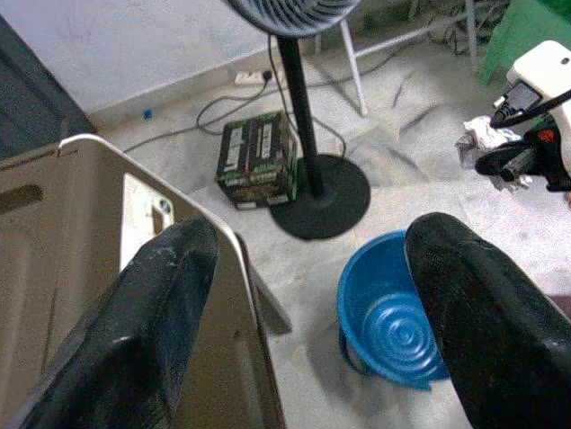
bucket (x, y) ... (393, 313)
distance camera to the spot at (436, 319) ... 3.4 in
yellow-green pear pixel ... yellow-green pear not visible
estimated depth of the spot at (386, 291) ... 32.8 in
